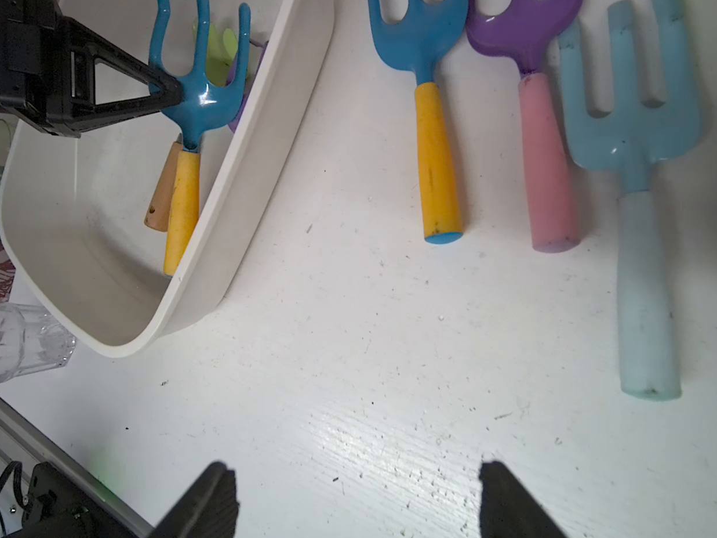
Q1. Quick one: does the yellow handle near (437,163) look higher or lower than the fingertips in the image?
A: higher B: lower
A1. A

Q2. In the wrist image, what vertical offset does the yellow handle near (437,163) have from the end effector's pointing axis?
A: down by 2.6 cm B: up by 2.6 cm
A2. B

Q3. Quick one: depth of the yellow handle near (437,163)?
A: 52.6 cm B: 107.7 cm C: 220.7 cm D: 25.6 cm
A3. D

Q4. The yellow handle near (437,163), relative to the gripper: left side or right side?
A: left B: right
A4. B

